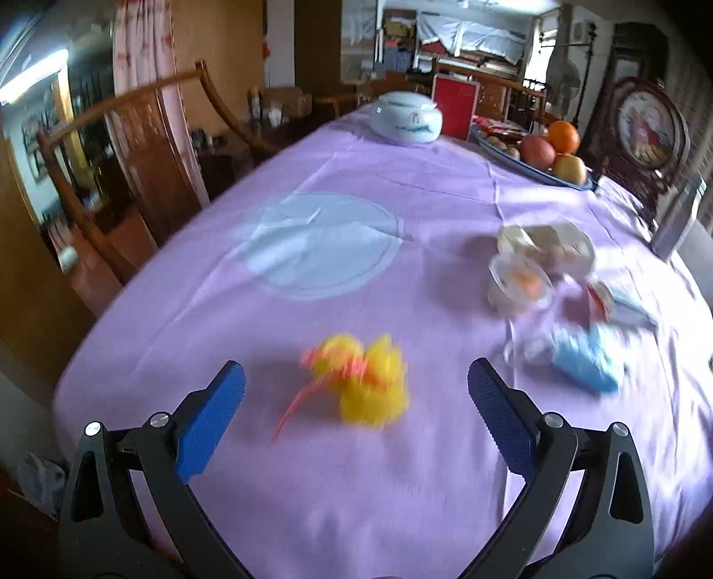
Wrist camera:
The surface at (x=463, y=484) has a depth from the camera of 4.3in.
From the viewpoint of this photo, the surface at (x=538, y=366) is 6.4in away.
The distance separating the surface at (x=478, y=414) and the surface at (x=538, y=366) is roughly 2.6in.
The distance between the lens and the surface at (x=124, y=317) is 6.4in.
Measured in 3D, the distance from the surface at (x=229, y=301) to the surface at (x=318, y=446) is 4.8in.
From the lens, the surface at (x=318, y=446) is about 4.9in away.
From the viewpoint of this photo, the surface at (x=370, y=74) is 92.0in away.
